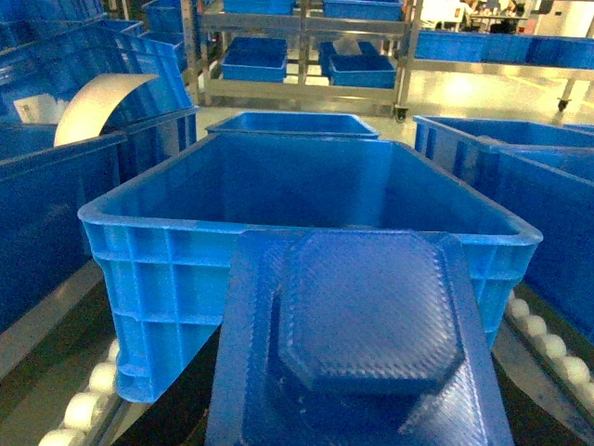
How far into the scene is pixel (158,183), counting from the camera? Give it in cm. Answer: It's 36.1 centimetres away.
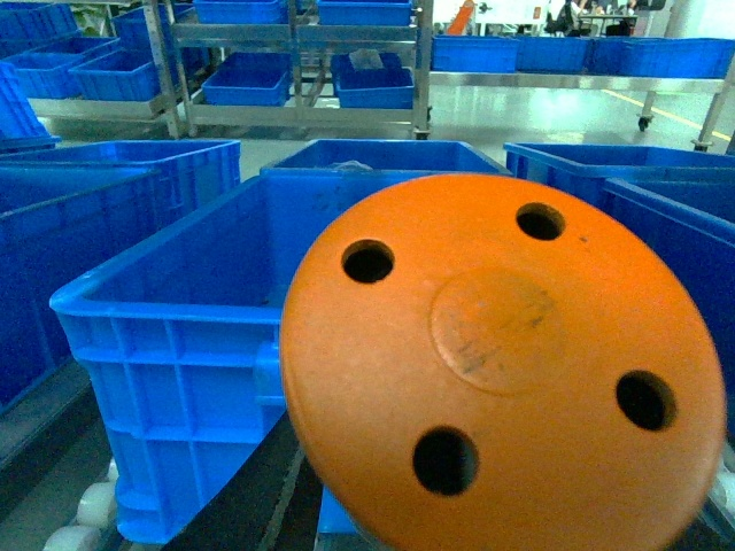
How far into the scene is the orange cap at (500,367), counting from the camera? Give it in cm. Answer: It's 7.1 centimetres away.
